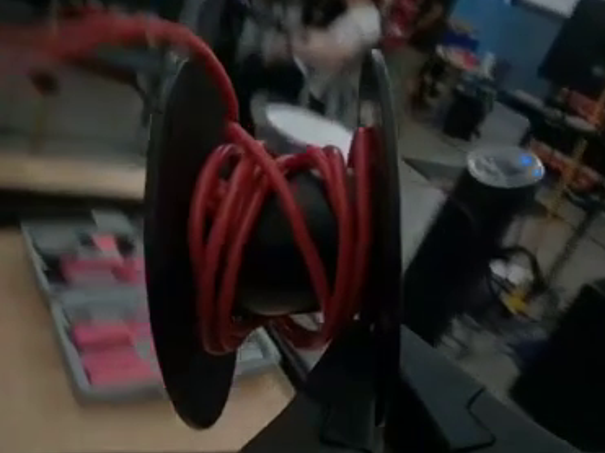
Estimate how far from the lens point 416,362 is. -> Approx. 81 millimeters
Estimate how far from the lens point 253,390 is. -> Approx. 531 millimeters
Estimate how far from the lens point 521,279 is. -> Approx. 2435 millimeters
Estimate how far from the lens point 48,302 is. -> Approx. 515 millimeters
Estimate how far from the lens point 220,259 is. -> Approx. 110 millimeters
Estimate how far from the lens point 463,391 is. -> Approx. 70 millimeters
